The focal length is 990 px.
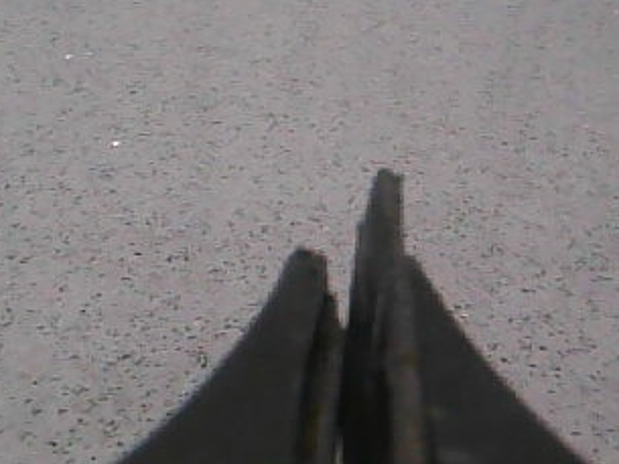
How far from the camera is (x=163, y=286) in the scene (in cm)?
41.9

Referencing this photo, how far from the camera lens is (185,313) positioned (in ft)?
1.334

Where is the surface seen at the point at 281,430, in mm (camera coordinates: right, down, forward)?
(-2, 15, 81)

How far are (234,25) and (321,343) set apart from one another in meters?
0.544

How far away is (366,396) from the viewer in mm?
104

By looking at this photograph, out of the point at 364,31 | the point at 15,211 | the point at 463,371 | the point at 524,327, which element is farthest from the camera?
the point at 364,31

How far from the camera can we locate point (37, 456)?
1.143 feet

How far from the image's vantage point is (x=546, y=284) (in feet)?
1.386

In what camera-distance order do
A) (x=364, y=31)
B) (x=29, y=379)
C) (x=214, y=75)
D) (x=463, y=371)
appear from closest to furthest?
(x=463, y=371) < (x=29, y=379) < (x=214, y=75) < (x=364, y=31)

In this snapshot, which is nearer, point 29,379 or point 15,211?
point 29,379

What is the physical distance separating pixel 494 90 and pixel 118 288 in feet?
0.842

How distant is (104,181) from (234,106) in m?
0.094

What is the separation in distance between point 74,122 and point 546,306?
262 millimetres

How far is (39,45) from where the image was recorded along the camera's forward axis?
59.6cm

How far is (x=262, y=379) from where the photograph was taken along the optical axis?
3.59 inches

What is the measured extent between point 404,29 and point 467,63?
0.195ft

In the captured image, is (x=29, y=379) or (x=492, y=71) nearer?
(x=29, y=379)

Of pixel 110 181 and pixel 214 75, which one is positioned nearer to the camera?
pixel 110 181

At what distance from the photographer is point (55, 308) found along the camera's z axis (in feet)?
1.337

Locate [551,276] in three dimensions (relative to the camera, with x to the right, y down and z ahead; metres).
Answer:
(0.103, 0.019, 0.426)

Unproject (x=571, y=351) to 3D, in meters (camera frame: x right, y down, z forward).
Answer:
(0.101, 0.046, 0.391)

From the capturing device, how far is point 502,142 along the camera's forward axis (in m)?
0.515

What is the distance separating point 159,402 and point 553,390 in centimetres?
14.3
